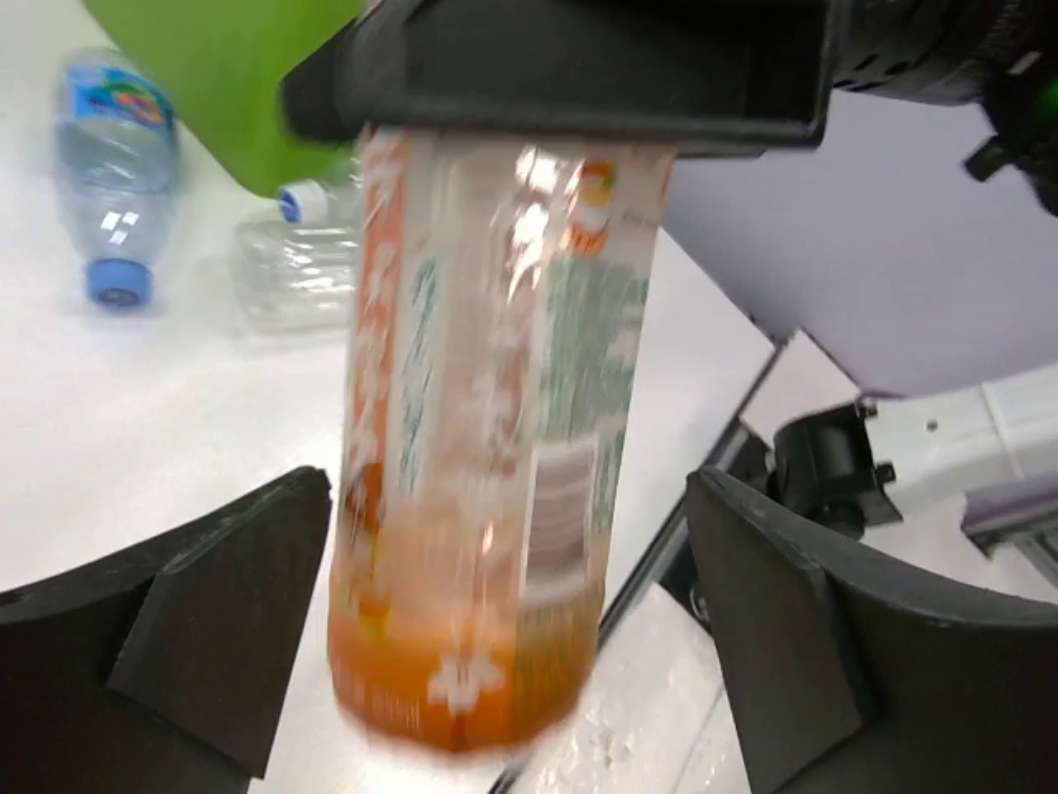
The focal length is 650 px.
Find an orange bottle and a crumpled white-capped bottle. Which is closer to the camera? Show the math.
Orange bottle: at (480, 447), depth ≈ 10.7 cm
Crumpled white-capped bottle: at (319, 202), depth ≈ 43.7 cm
Compare the depths: 10.7 < 43.7
Closer: orange bottle
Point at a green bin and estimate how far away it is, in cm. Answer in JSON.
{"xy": [215, 66], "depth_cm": 40.9}
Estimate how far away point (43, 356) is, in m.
0.349
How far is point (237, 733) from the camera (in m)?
0.104
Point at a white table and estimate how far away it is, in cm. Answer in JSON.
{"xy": [100, 430], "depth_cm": 34.5}
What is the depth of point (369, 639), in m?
0.111
